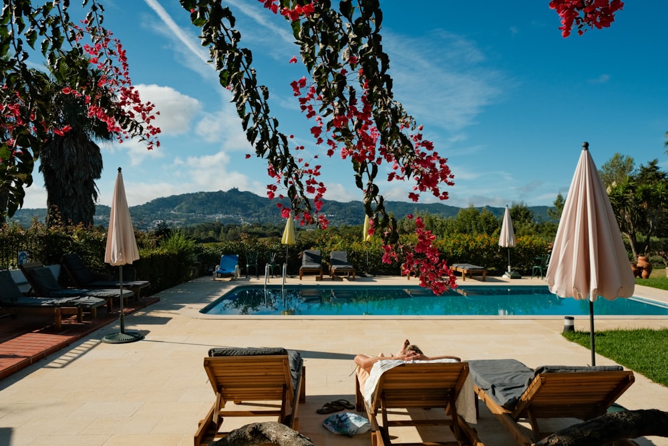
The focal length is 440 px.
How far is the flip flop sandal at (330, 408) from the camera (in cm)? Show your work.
Edges: (316, 413), (343, 407)
Real span: about 26.3 cm
Apparent span = sqrt((343 - 316)^2 + (413 - 407)^2) = 28 px
Distance from the camera = focal length * real span / apparent span = 440 * 26.3 / 28 = 413.3 cm
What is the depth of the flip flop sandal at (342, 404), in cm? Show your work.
Edges: (331, 405), (354, 404)
Real span: about 21.7 cm
Apparent span = sqrt((354 - 331)^2 + (405 - 404)^2) = 23 px
Distance from the camera = focal length * real span / apparent span = 440 * 21.7 / 23 = 415.1 cm
